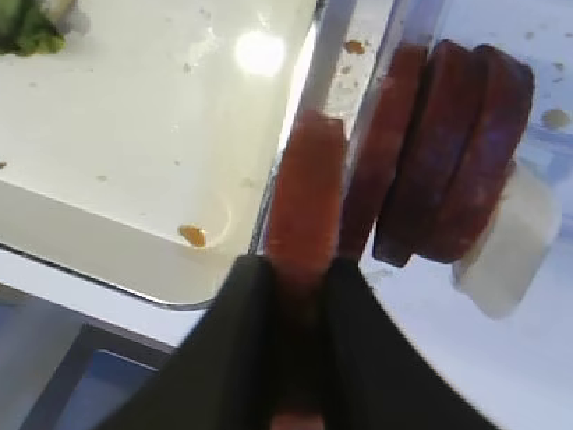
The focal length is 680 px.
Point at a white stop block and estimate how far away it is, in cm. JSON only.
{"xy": [503, 240], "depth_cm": 17.1}
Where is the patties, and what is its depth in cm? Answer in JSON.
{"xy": [448, 157], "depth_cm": 16.0}
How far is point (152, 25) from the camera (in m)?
0.23
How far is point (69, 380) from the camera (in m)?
0.52
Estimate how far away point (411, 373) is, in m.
0.08
